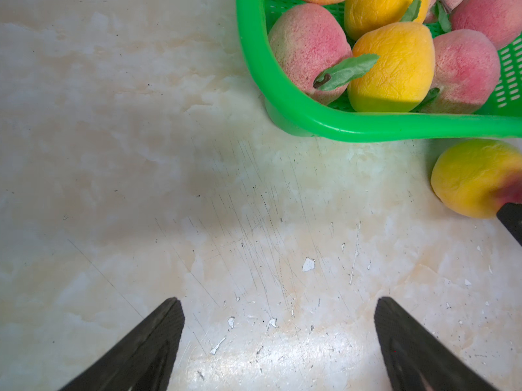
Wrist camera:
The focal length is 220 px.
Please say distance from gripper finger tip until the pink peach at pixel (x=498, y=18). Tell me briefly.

Looks like 0.355 m.

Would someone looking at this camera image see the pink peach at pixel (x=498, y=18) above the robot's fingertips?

Yes.

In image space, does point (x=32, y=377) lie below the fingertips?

Yes.

